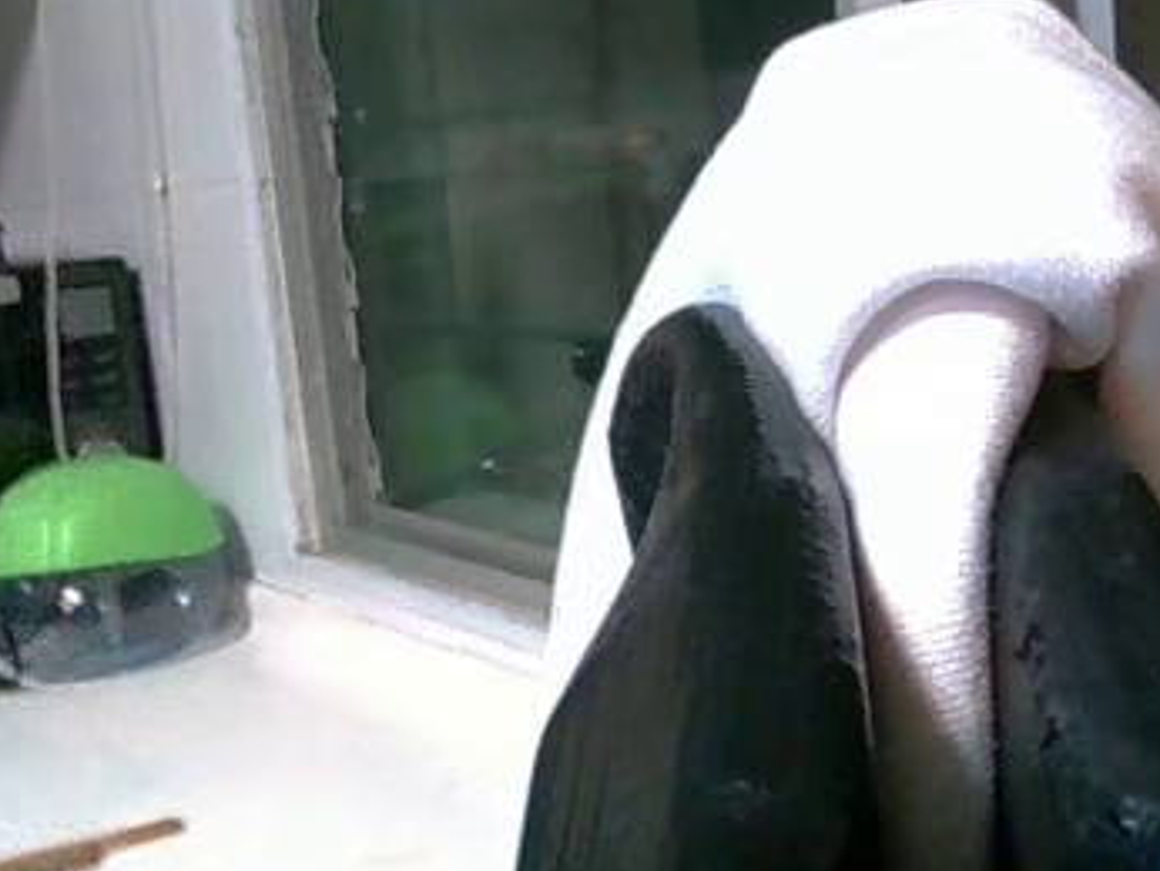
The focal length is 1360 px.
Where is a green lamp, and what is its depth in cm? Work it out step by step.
Pixel: (105, 541)
Opposite edges: (76, 461), (131, 668)
Size in pixels = √((131 - 76)² + (668 - 461)²) = 214 px
True size ≈ 16.1 cm
Distance from the camera = focal length · true size / size in pixels = 1360 · 16.1 / 214 = 102.3 cm
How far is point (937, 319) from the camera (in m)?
0.078
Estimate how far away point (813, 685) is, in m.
0.061
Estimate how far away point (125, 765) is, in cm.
82.6
